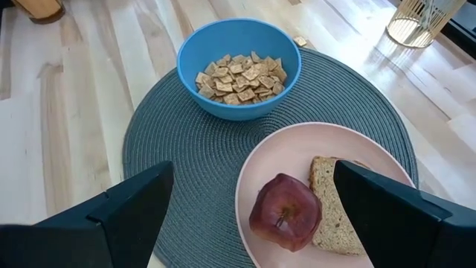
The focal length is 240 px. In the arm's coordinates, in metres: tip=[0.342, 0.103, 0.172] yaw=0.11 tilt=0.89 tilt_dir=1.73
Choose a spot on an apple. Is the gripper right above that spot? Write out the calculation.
Apple: at (286, 212)
Where the gripper would land: (258, 220)
Error right in the image ≈ 0.023 m
Error up in the image ≈ 0.005 m
Image right, in the arm's axes = (cos(yaw), sin(yaw)) = (cos(0.11), sin(0.11)) = (0.994, 0.110)
Image up, in the arm's axes = (-sin(yaw), cos(yaw)) = (-0.110, 0.994)
Move = error right * image right + error up * image up = 0.023 * (0.994, 0.110) + 0.005 * (-0.110, 0.994) = (0.022, 0.008) m
Target = tip + move = (0.342, 0.103) + (0.022, 0.008) = (0.364, 0.111) m
Length of the move = sqrt(0.022^2 + 0.008^2) = 0.023 m
Lined up (within 0.02 m)? 0.023 >= 0.02, so no
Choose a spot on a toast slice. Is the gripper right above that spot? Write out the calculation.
Toast slice: at (336, 238)
Where the gripper would land: (258, 220)
Error right in the image ≈ 0.078 m
Error up in the image ≈ -0.009 m
Image right, in the arm's axes = (cos(yaw), sin(yaw)) = (cos(0.11), sin(0.11)) = (0.994, 0.110)
Image up, in the arm's axes = (-sin(yaw), cos(yaw)) = (-0.110, 0.994)
Move = error right * image right + error up * image up = 0.078 * (0.994, 0.110) + (-0.009) * (-0.110, 0.994) = (0.079, 0.000) m
Target = tip + move = (0.342, 0.103) + (0.079, 0.000) = (0.421, 0.103) m
Length of the move = sqrt(0.079^2 + 0.000^2) = 0.079 m
Lined up (within 0.02 m)? 0.079 >= 0.02, so no
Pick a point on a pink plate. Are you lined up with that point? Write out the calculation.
Pink plate: at (283, 153)
Where the gripper would land: (258, 220)
Error right in the image ≈ 0.034 m
Error up in the image ≈ 0.089 m
Image right, in the arm's axes = (cos(yaw), sin(yaw)) = (cos(0.11), sin(0.11)) = (0.994, 0.110)
Image up, in the arm's axes = (-sin(yaw), cos(yaw)) = (-0.110, 0.994)
Move = error right * image right + error up * image up = 0.034 * (0.994, 0.110) + 0.089 * (-0.110, 0.994) = (0.024, 0.092) m
Target = tip + move = (0.342, 0.103) + (0.024, 0.092) = (0.366, 0.195) m
Length of the move = sqrt(0.024^2 + 0.092^2) = 0.095 m
Lined up (within 0.02 m)? 0.095 >= 0.02, so no
